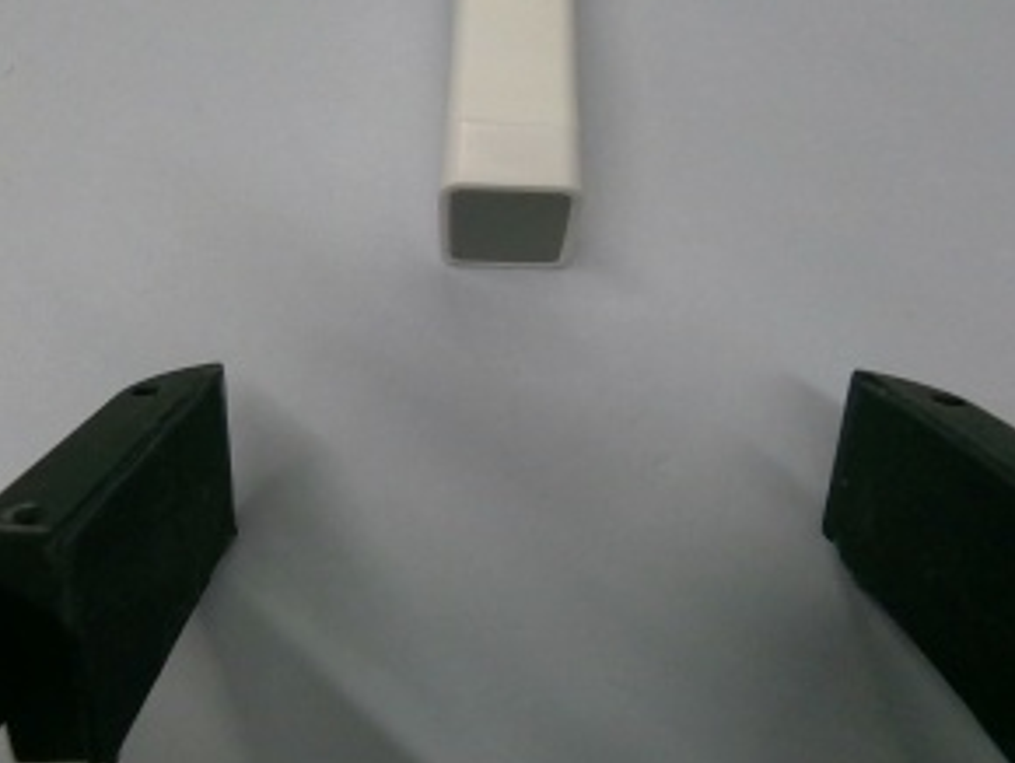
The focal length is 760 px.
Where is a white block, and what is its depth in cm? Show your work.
Location: (512, 96)
Edges: (449, 98), (575, 98)
Span in the image = 575 − 449 = 126 px
True span ≈ 1.8 cm
Depth = focal length × true span ÷ span in the image = 760 × 1.8 ÷ 126 = 10.9 cm
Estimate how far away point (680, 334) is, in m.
0.115
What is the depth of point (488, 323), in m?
0.116
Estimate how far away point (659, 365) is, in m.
0.113
